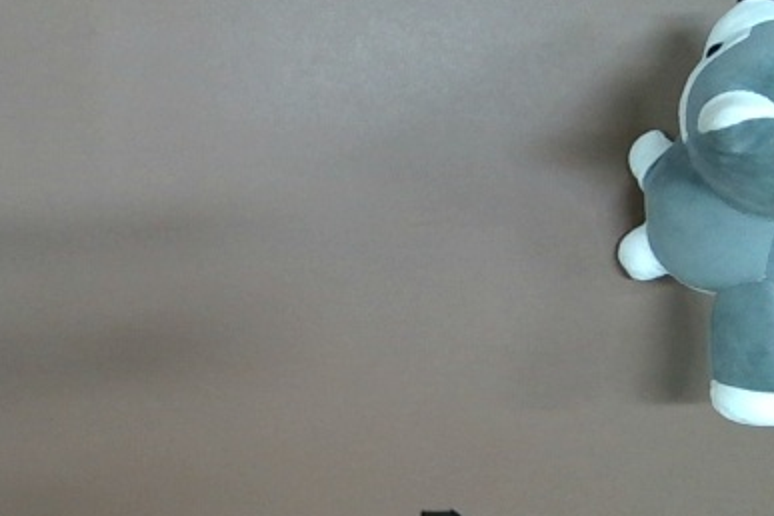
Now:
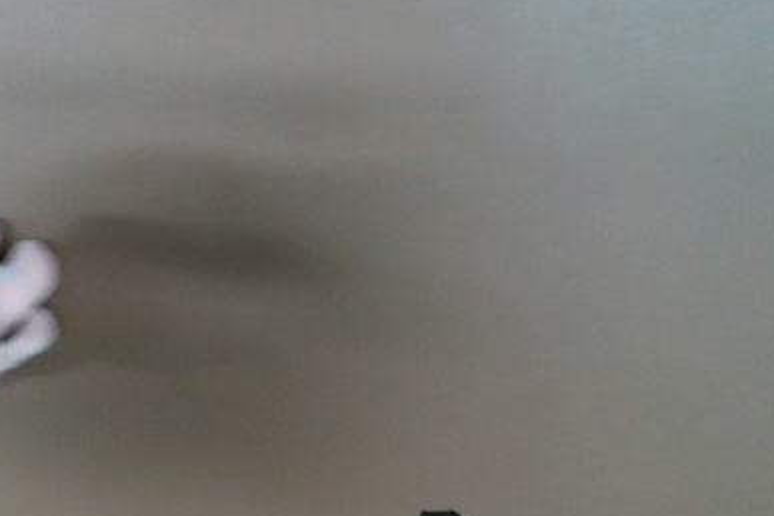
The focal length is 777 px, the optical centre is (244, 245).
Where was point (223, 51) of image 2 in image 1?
out of view
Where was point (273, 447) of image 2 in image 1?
out of view
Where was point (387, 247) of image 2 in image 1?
[30, 282]
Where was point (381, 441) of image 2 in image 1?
[56, 457]
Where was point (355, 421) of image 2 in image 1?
[31, 443]
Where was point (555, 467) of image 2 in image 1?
[201, 447]
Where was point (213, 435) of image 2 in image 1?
out of view
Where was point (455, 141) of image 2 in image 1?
[69, 185]
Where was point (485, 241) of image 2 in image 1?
[108, 264]
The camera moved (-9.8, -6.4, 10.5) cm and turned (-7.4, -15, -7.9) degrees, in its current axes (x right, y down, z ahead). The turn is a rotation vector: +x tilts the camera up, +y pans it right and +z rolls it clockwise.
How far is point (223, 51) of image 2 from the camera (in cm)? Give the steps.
In image 1: out of view, so can't triangulate
Depth ~ 51.9 cm
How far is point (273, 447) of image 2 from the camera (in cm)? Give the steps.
In image 1: out of view, so can't triangulate
Depth ~ 58.7 cm
